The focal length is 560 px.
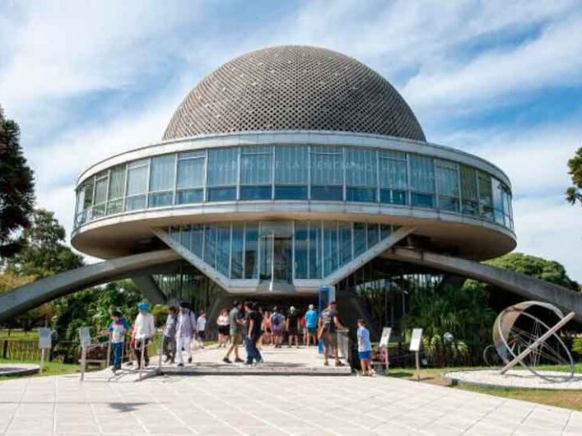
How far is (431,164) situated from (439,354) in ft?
28.2

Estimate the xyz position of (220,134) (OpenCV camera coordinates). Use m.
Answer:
(-2.69, -3.18, 21.24)

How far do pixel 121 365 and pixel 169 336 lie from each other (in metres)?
1.15

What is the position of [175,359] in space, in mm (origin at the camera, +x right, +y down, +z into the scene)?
(-2623, 3232, 12725)

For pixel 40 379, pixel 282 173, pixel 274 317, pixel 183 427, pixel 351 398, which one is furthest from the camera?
pixel 282 173

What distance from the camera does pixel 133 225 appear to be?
22.8m

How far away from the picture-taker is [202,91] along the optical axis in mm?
27082

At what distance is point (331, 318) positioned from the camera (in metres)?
11.8

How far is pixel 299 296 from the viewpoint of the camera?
22.0m

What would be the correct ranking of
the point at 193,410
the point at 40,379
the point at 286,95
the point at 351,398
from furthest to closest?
1. the point at 286,95
2. the point at 40,379
3. the point at 351,398
4. the point at 193,410

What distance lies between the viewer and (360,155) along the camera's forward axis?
2117 cm

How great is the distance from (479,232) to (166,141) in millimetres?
13803

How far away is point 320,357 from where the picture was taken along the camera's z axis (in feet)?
44.8

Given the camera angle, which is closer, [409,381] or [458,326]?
[409,381]

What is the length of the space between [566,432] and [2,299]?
76.4 ft

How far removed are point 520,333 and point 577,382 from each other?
5978 mm

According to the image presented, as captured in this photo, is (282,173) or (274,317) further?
(282,173)

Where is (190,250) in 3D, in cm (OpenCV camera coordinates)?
(-392, 127, 2181)

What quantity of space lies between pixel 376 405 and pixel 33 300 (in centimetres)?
2083

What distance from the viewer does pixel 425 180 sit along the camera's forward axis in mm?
21895

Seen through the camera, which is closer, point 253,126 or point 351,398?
point 351,398

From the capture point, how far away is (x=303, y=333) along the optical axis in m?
20.3

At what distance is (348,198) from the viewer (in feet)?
67.3
